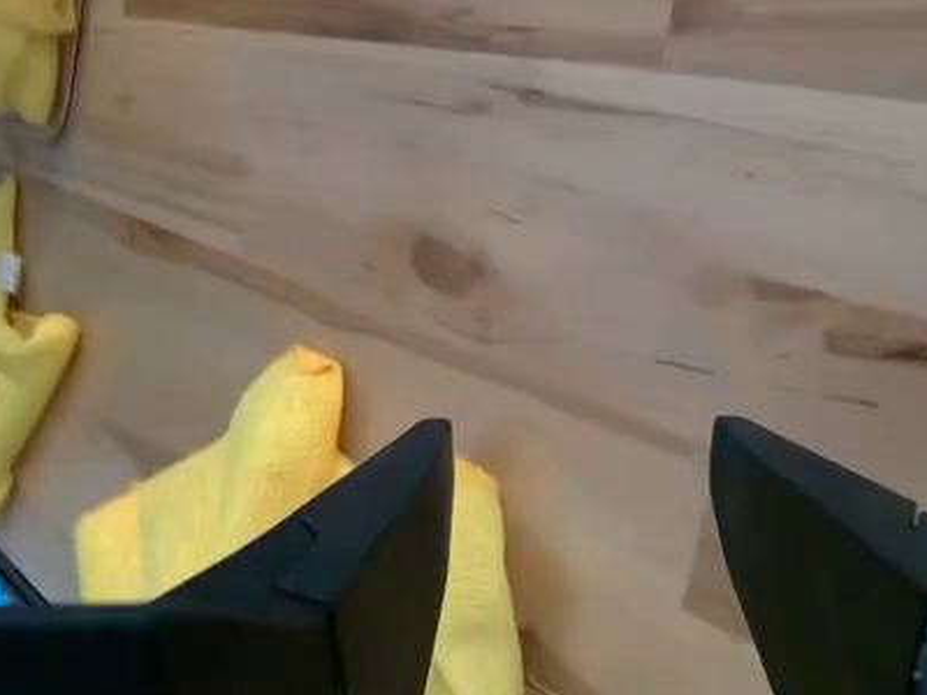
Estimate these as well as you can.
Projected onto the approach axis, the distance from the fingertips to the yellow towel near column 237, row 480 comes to 11.0cm.
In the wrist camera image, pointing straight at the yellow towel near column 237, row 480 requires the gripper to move down.
